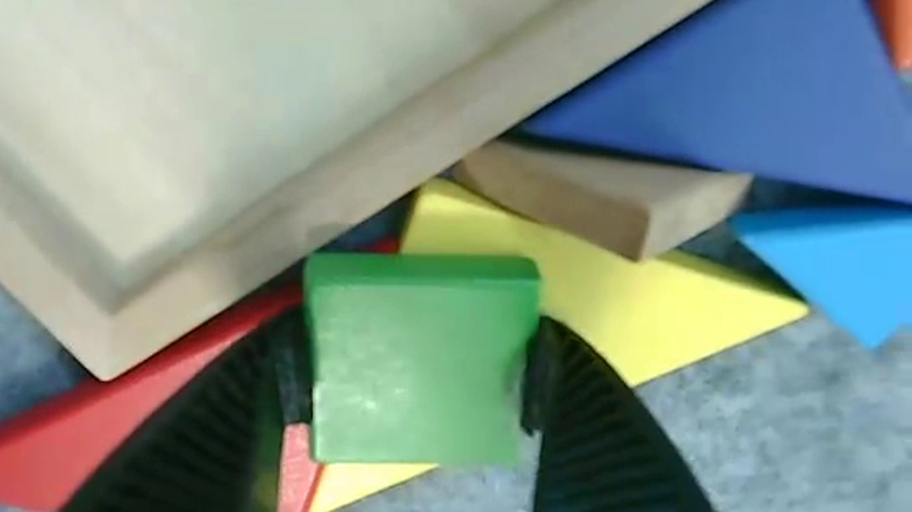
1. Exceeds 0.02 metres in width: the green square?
yes
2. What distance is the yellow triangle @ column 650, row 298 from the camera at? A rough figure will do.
about 0.12 metres
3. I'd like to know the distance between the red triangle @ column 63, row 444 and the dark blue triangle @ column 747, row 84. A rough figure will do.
about 0.12 metres
